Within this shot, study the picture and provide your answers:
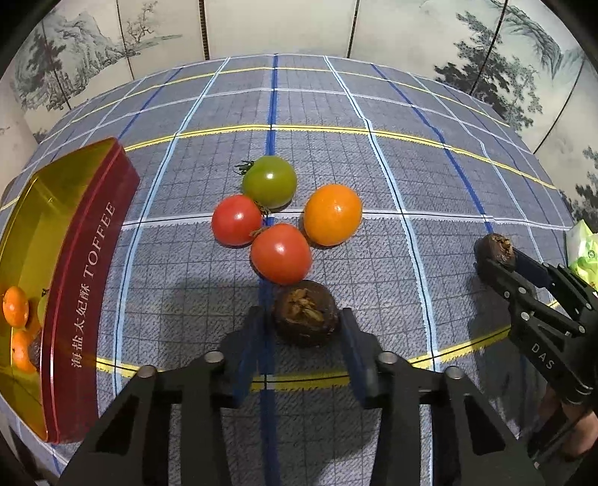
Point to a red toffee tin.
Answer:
(78, 284)

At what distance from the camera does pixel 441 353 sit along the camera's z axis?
117mm

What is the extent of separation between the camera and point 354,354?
8.1 cm

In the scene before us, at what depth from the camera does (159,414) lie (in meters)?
0.049

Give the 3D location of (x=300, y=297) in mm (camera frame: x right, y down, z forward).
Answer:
(1, 27, 112)

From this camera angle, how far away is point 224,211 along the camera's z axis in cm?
12.8

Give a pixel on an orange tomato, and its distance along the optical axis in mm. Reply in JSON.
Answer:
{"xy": [333, 214], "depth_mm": 130}

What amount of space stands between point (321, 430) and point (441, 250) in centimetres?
15.0

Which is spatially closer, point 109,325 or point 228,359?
point 228,359

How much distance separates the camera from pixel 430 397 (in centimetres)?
5.8

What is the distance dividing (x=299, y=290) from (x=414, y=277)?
83 mm

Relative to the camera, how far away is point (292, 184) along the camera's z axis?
146mm

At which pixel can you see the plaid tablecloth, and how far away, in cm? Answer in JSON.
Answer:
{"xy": [337, 111], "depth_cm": 24.2}

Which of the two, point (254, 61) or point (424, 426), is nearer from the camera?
point (424, 426)

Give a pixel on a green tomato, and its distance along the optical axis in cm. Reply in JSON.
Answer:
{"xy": [269, 181], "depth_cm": 13.7}

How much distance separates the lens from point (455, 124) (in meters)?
0.276

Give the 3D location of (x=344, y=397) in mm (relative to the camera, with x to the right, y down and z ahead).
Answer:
(25, 84, 104)

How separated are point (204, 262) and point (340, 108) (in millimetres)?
235

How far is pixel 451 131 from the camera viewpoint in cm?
25.9

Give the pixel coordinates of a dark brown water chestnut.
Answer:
(305, 318)

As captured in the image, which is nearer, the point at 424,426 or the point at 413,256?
the point at 424,426

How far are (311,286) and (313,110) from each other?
0.215 meters

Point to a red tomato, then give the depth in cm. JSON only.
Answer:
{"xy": [281, 253], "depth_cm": 11.6}
